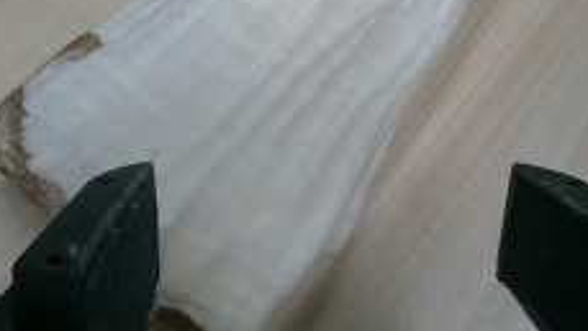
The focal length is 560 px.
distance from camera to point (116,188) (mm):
81
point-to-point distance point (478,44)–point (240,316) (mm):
109
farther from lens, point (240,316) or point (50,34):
point (50,34)
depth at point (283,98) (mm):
142
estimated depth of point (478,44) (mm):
170
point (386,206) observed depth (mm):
142
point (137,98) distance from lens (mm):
132
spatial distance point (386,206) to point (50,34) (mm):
103
